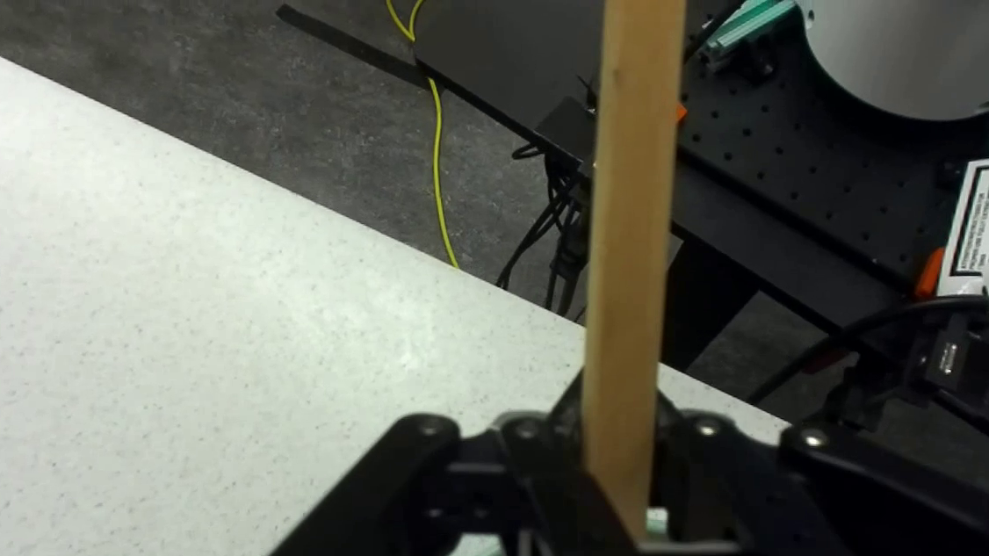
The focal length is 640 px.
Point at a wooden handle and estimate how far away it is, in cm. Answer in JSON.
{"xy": [605, 411], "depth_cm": 13.8}
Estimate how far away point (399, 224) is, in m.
1.34
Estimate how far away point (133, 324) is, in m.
0.35
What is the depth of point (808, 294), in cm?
41.7
